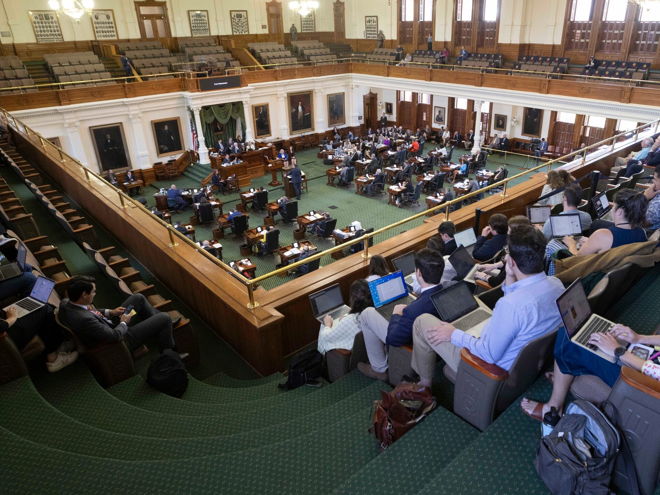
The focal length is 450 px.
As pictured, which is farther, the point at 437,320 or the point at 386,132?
the point at 386,132

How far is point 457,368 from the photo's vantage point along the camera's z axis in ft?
8.94

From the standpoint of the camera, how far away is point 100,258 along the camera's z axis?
17.3ft

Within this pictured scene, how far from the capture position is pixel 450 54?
19538 millimetres

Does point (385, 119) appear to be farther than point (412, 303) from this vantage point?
Yes

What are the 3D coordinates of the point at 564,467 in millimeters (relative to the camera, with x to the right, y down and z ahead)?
(1075, 1006, 1984)

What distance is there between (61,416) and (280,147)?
56.3ft

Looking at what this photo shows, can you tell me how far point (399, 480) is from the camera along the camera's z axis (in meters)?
2.40

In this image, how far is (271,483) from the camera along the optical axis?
8.44 ft

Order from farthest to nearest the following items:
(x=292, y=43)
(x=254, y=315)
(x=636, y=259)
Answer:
1. (x=292, y=43)
2. (x=254, y=315)
3. (x=636, y=259)

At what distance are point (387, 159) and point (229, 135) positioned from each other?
7240 millimetres

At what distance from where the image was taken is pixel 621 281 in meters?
2.99

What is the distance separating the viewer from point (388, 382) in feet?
11.4

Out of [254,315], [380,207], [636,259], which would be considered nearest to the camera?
[636,259]

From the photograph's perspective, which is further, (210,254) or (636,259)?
(210,254)

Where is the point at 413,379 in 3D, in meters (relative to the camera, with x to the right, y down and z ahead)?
(0.60, 0.91, 3.14)

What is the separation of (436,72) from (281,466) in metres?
17.0

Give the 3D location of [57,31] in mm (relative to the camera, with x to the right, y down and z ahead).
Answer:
(-10645, -8625, 19282)

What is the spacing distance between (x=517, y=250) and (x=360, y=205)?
10737mm

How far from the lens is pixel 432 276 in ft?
10.3

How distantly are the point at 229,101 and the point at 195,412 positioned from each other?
53.2ft

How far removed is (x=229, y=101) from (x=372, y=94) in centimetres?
759

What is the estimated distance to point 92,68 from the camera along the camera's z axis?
58.3ft
